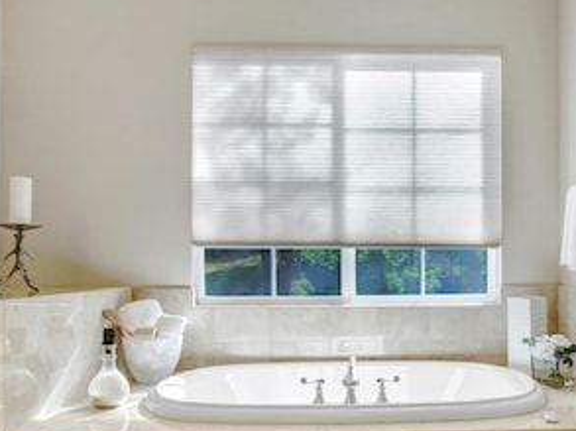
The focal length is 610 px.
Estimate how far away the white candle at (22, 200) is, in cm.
264.5
